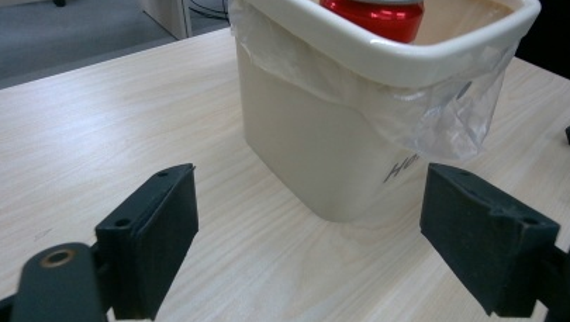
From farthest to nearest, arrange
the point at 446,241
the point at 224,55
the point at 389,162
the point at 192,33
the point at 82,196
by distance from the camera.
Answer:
the point at 192,33
the point at 224,55
the point at 82,196
the point at 389,162
the point at 446,241

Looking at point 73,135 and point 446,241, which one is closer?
point 446,241

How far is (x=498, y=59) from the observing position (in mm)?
174

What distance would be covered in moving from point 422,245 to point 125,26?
2.01 metres

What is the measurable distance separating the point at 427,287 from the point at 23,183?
12.52 inches

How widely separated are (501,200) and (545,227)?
0.040 ft

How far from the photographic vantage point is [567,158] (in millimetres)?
319

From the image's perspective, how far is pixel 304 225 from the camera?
0.782ft

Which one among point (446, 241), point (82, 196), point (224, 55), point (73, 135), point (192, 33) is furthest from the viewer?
point (192, 33)

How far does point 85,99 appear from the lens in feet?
1.04

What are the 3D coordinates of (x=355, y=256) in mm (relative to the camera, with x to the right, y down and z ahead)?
(52, 71, 225)

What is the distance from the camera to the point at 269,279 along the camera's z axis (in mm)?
209

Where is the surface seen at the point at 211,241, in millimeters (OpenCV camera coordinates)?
(-53, 59, 223)

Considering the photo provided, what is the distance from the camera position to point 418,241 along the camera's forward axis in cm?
23.7

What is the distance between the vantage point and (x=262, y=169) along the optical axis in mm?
273

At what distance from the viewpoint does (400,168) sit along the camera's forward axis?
0.22 m

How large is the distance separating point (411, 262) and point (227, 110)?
0.735ft

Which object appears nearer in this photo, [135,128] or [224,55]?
[135,128]

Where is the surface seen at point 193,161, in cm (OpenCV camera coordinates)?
(-8.1, 0.0, 27.3)

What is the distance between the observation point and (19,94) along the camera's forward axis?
0.32 meters

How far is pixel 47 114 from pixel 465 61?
13.94 inches

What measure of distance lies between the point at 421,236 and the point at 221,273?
155mm
